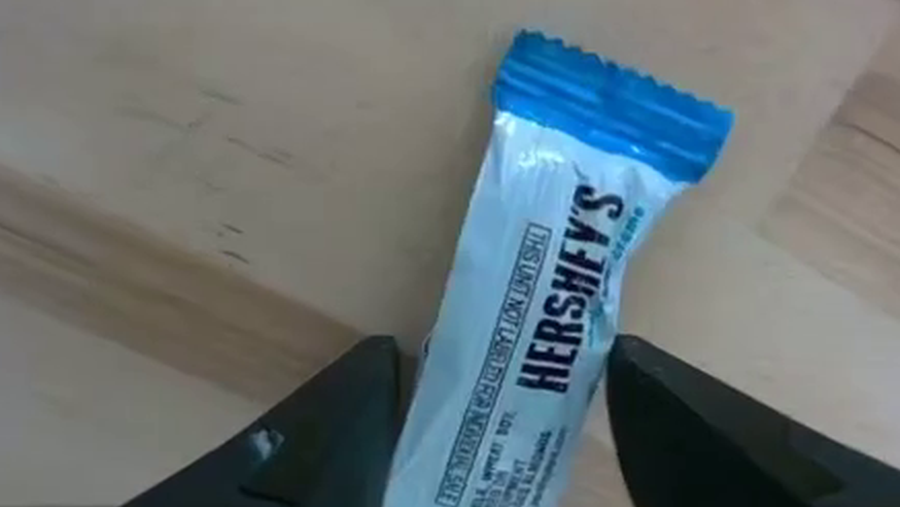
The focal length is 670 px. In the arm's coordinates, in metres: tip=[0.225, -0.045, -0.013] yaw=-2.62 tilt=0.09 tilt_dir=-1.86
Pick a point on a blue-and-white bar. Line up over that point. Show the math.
Blue-and-white bar: at (542, 312)
Where the gripper would land: (516, 373)
Error right in the picture ≈ 0.002 m
Error up in the picture ≈ 0.015 m
Picture right, in the arm's axes = (cos(yaw), sin(yaw)) = (cos(-2.62), sin(-2.62)) = (-0.867, -0.498)
Picture up, in the arm's axes = (-sin(yaw), cos(yaw)) = (0.498, -0.867)
Move = error right · picture right + error up · picture up = 0.002 · (-0.867, -0.498) + 0.015 · (0.498, -0.867) = (0.006, -0.014) m
New position = tip + move = (0.225, -0.045) + (0.006, -0.014) = (0.231, -0.059) m
Length of the move = √(0.006² + (-0.014)²) = 0.015 m
Lined up already (within 0.02 m)? 0.015 < 0.02, so yes
